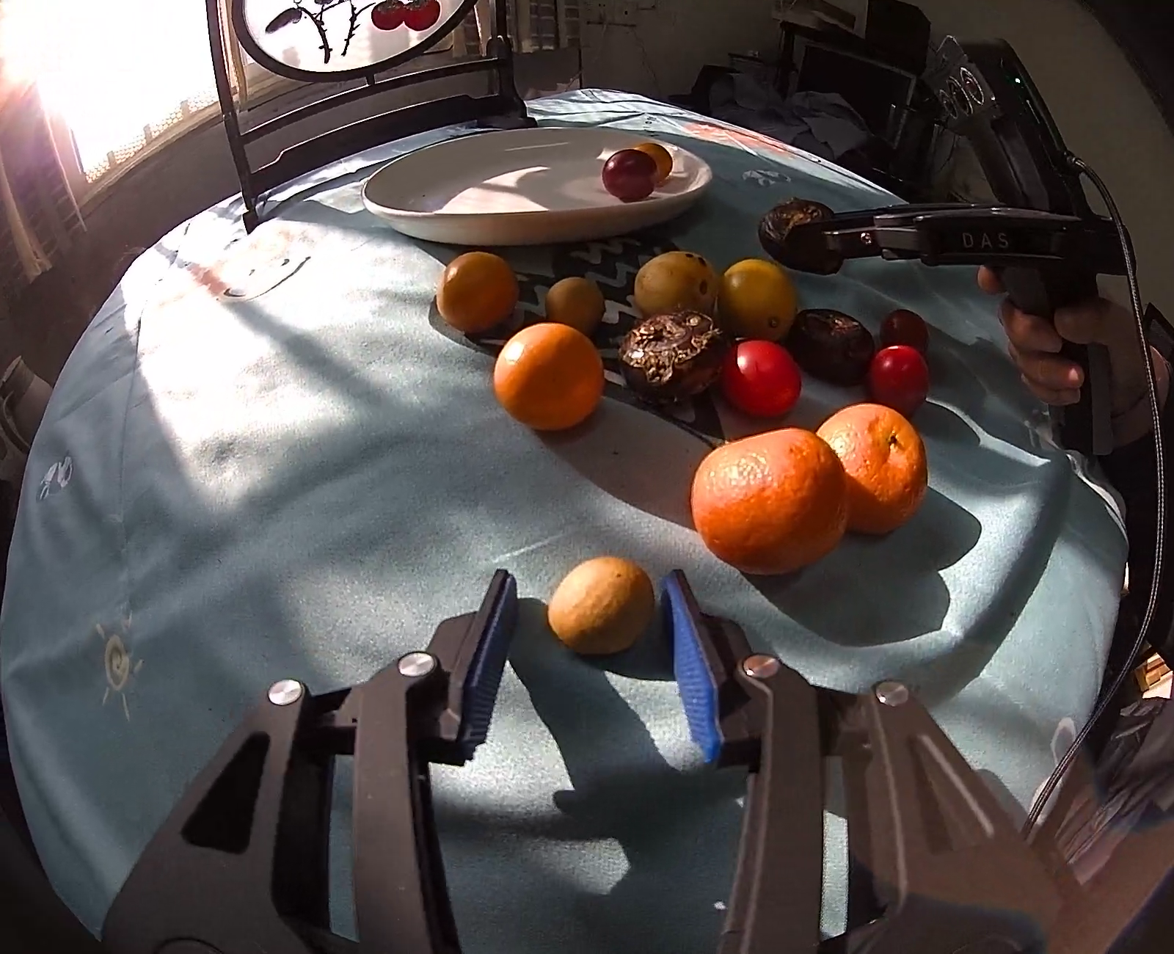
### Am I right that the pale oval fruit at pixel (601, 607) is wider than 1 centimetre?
yes

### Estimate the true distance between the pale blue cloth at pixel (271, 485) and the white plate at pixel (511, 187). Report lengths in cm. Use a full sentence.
As the crow flies, the pale blue cloth at pixel (271, 485) to the white plate at pixel (511, 187) is 28.2 centimetres.

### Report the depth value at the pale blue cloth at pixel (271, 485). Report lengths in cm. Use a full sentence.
Measured from the camera, the pale blue cloth at pixel (271, 485) is 14.8 centimetres away.

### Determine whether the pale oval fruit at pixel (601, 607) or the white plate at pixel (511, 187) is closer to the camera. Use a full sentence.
Looking at the pale oval fruit at pixel (601, 607) and the white plate at pixel (511, 187), what sits nearer the lens is the pale oval fruit.

